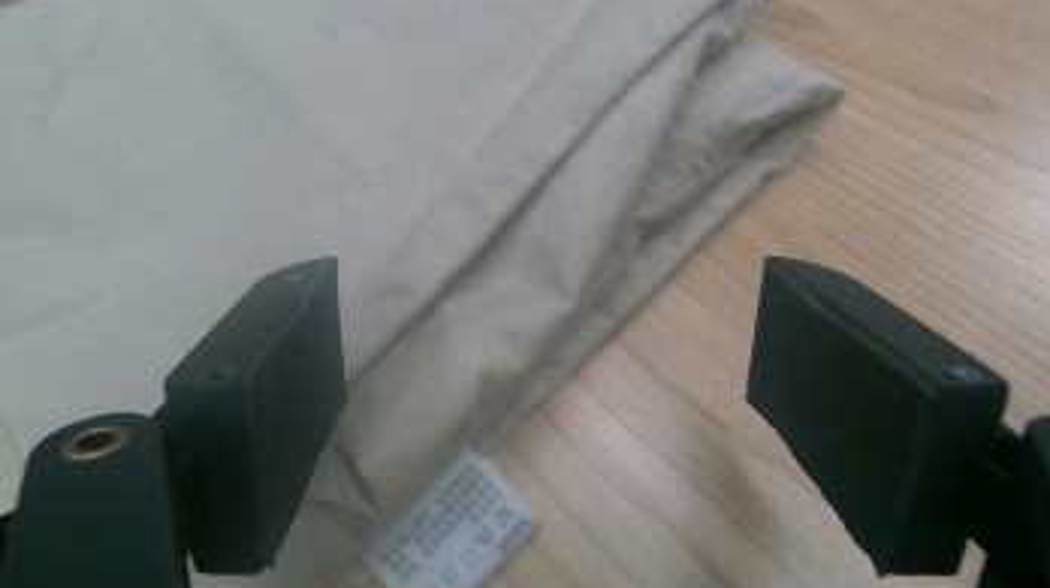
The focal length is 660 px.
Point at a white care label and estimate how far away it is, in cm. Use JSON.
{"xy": [454, 544], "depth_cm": 11.0}
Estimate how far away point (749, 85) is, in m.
0.142
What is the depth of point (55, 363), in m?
0.120
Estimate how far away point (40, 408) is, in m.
0.115
